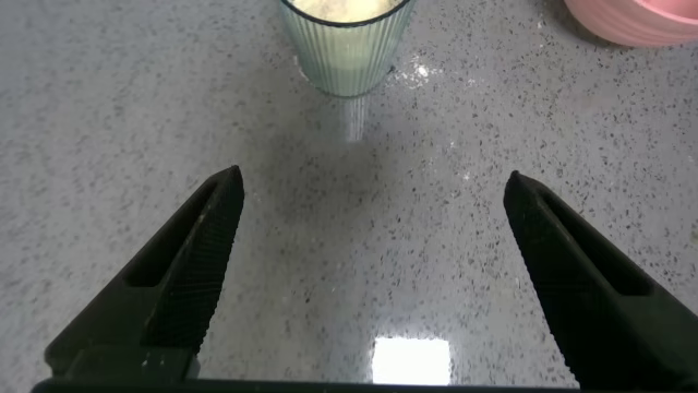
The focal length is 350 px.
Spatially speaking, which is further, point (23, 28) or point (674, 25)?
point (23, 28)

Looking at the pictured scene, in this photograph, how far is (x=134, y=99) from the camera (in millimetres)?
278

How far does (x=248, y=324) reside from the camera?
256 mm

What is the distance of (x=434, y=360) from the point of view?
251 mm

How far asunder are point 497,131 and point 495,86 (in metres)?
0.036

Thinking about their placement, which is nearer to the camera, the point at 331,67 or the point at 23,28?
the point at 331,67

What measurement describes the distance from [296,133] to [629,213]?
25.9 cm

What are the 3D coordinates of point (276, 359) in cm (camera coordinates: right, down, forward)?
(-4.7, 11.8, 25.2)

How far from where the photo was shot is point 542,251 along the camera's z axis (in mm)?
97

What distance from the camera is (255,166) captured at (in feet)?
0.887

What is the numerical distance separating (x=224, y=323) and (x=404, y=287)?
0.440 ft

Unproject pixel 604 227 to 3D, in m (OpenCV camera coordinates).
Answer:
(0.196, 0.024, 0.261)

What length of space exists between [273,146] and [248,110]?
36 mm

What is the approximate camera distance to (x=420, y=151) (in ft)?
0.886

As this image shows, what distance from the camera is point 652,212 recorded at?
0.262 meters

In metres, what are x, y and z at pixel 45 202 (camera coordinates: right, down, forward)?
(-0.229, 0.006, 0.269)

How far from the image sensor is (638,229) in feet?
0.854

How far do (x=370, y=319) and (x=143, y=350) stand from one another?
21.1 cm

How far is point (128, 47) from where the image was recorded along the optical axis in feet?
0.933

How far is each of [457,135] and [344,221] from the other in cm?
10.9

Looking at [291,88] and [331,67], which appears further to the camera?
[291,88]
